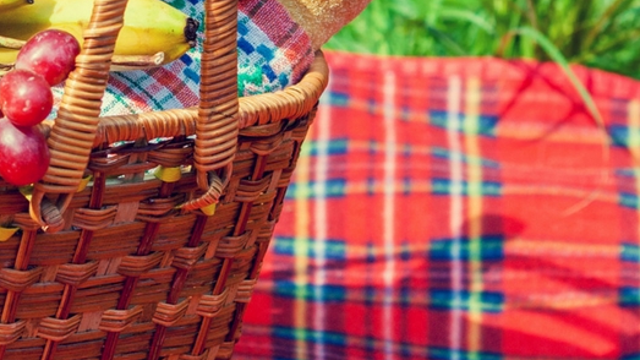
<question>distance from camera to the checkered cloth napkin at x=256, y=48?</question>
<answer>37.2 inches</answer>
